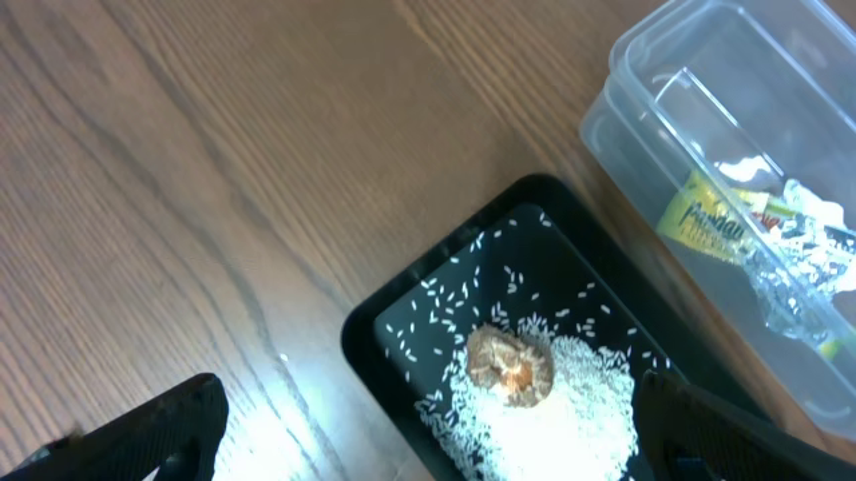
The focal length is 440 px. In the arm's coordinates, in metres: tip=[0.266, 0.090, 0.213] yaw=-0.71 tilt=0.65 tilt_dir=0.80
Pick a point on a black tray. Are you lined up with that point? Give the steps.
Black tray: at (557, 247)
Spot straight below the gripper: (414, 345)
Offset right in the image ≈ 0.106 m
Offset up in the image ≈ 0.074 m
Image right, in the arm's axes = (cos(yaw), sin(yaw)) = (cos(-0.71), sin(-0.71)) = (0.758, -0.652)
Image up, in the arm's axes = (-sin(yaw), cos(yaw)) = (0.652, 0.758)
Move = offset right * image right + offset up * image up = 0.106 * (0.758, -0.652) + 0.074 * (0.652, 0.758) = (0.129, -0.013) m
New position = tip + move = (0.266, 0.090) + (0.129, -0.013) = (0.395, 0.077) m
Length of the move = sqrt(0.129^2 + (-0.013)^2) = 0.130 m
Lined up (within 0.02 m)? 0.130 >= 0.02, so no
